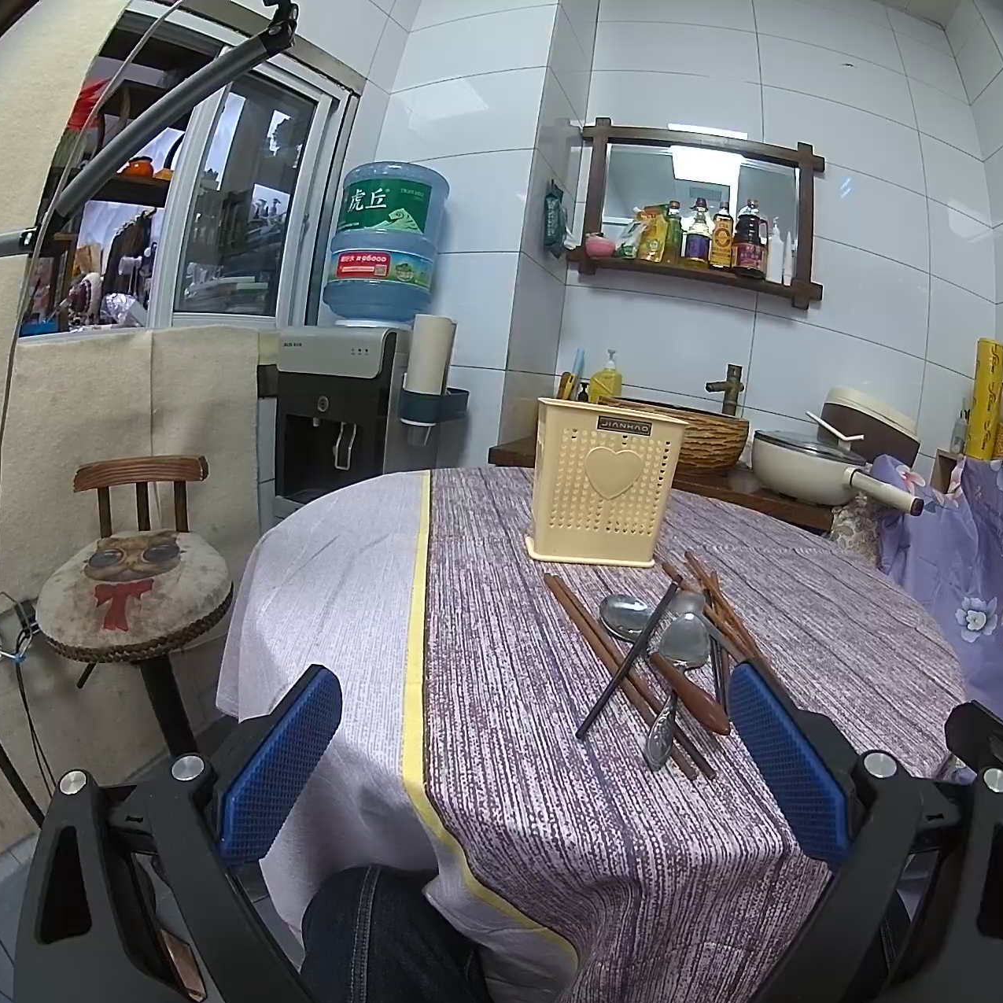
Q: Checking: how far is the cream perforated utensil holder from my camera right now?
A: Around 0.457 m.
Q: Checking: how far is the brown wooden spoon from my camera right now?
A: Around 0.255 m.
Q: Checking: how far is the cat cushion from my camera right now?
A: Around 0.462 m.
Q: Find the true width of the cream perforated utensil holder.
A: Somewhere near 0.135 m.
Q: If you measured straight from the brown wooden spoon seen at (695, 697) to the cat cushion seen at (133, 587) with a ruler, what would you get?
A: They're about 0.649 m apart.
